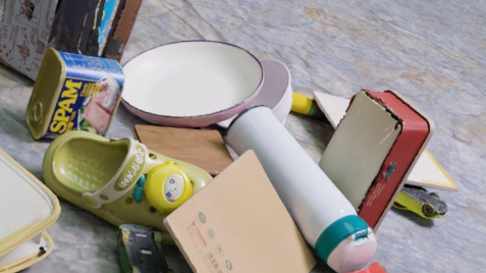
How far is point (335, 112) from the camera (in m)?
1.28
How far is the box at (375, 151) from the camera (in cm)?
108.6
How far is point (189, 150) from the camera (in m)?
1.08
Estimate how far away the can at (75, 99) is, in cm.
106.0
